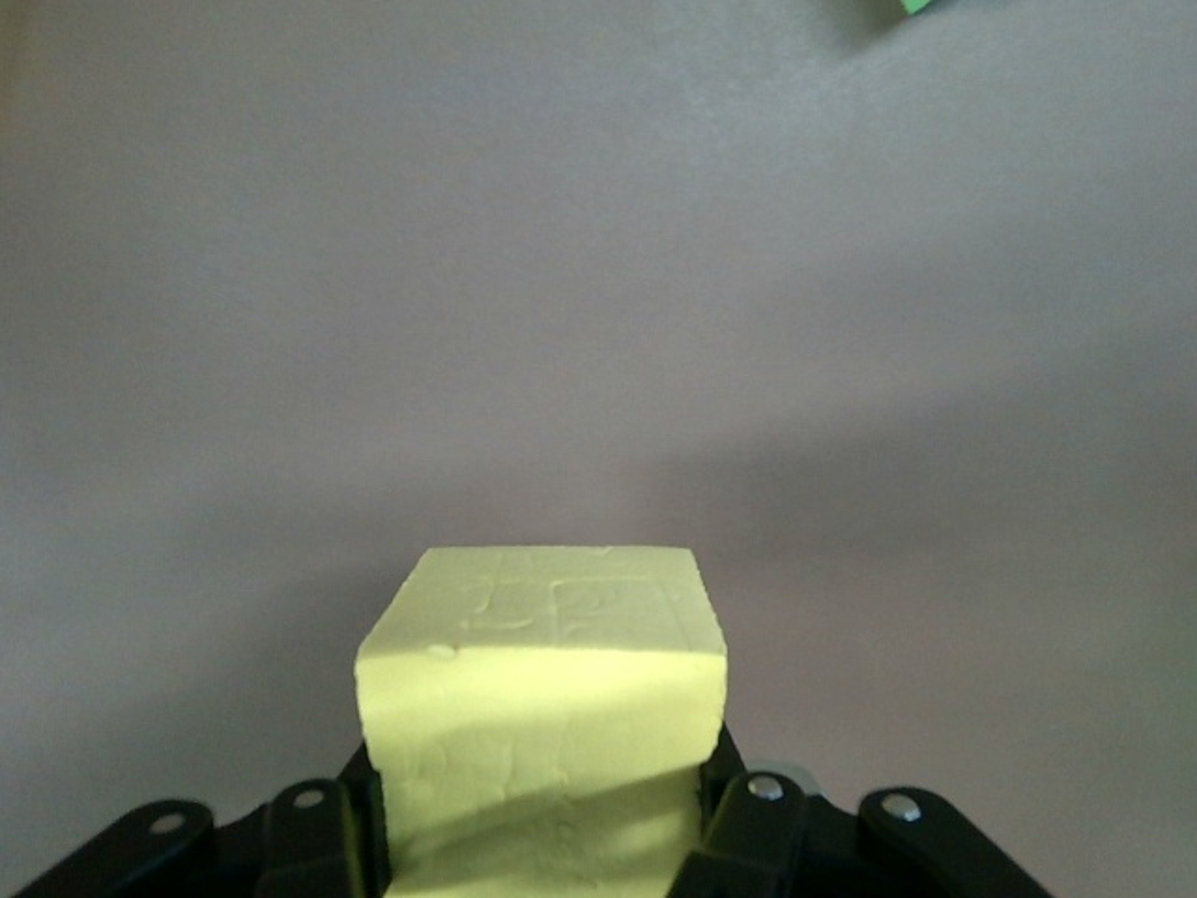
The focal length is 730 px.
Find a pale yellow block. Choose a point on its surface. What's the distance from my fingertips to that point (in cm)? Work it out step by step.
Where the fingertips would meet: at (554, 715), depth ≈ 16.4 cm
Pale yellow block: at (543, 687), depth ≈ 12.0 cm
Forward = object depth - fingertip depth = 12.0 - 16.4 = -4.4 cm
Right of the fingertips ≈ 0.1 cm
Down from the fingertips ≈ -2.1 cm
Distance = √(forward² + right² + down²) = √((-4.4)² + 0.1² + (-2.1)²) = 4.9 cm
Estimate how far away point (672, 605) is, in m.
0.141
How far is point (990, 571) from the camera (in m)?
0.326
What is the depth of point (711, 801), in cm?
12.0
